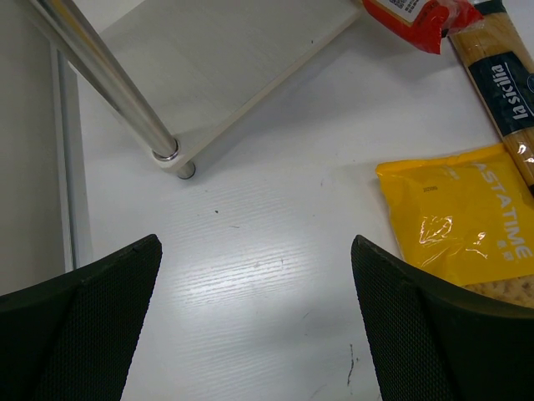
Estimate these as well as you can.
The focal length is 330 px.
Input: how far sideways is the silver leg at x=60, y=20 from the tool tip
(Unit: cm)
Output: left 10.5 centimeters
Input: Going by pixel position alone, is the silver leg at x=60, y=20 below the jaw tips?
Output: no
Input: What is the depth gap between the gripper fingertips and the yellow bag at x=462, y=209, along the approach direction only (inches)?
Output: 4.9 inches
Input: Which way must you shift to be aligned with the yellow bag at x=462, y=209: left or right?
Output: right
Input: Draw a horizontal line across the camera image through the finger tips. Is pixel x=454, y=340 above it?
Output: no
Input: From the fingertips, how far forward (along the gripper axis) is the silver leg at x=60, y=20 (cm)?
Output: 10.2 centimeters
